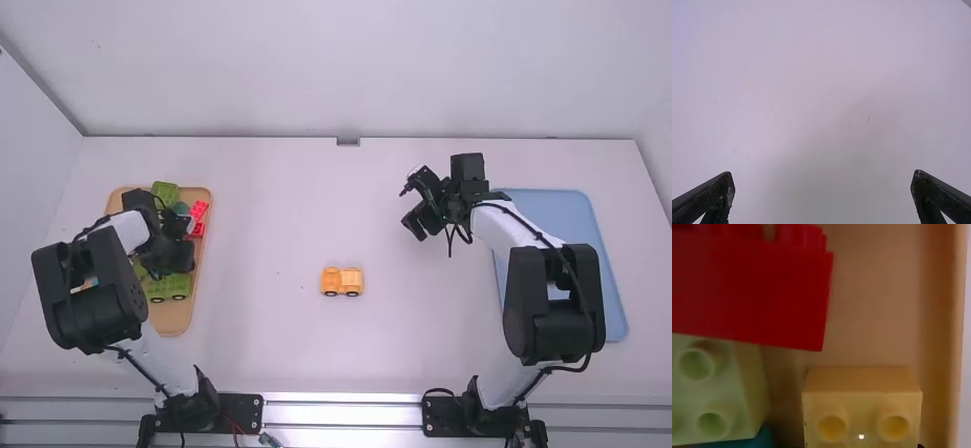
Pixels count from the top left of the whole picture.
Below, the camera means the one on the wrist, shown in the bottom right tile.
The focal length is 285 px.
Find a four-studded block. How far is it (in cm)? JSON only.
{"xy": [863, 446], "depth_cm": 7.8}
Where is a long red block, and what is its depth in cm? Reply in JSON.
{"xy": [727, 288], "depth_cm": 5.4}
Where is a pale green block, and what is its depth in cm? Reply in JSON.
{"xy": [690, 387], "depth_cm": 7.2}
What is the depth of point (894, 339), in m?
0.090
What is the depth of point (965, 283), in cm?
8.6
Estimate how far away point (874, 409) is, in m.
0.074
